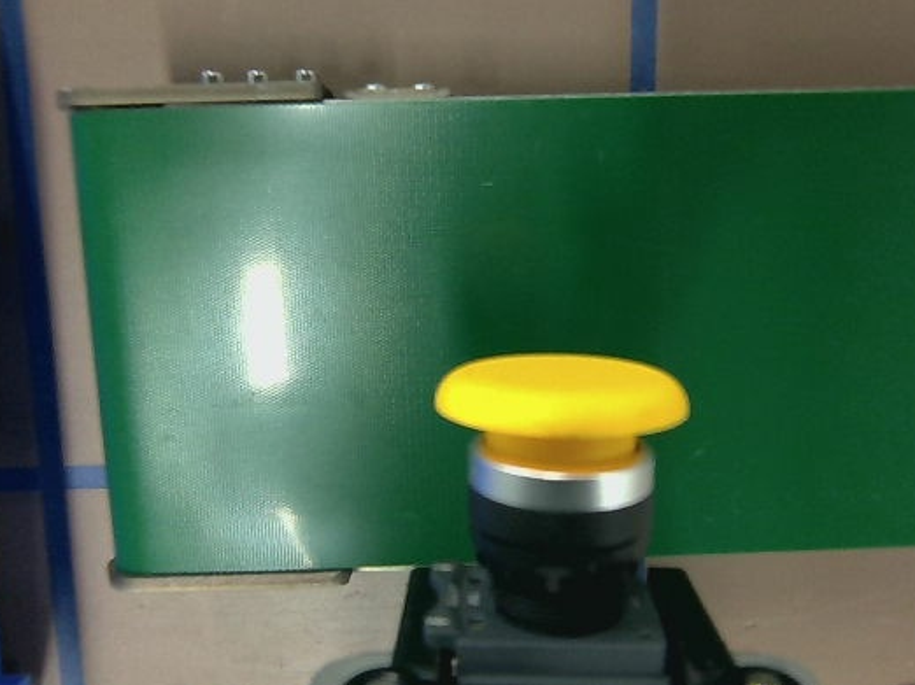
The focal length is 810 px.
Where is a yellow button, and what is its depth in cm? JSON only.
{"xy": [561, 400], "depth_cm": 13.5}
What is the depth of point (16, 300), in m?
0.323
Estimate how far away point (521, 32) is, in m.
0.313
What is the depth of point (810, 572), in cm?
35.3
